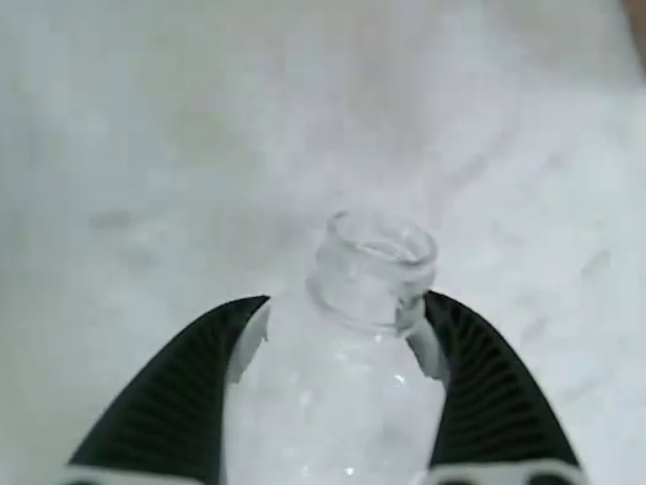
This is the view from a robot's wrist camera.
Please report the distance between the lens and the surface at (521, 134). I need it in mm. 145
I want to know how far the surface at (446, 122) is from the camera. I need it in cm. 14.4
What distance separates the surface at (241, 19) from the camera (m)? 0.138
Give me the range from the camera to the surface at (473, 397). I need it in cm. 9.6
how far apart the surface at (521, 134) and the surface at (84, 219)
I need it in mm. 120
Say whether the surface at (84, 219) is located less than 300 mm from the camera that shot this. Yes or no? Yes
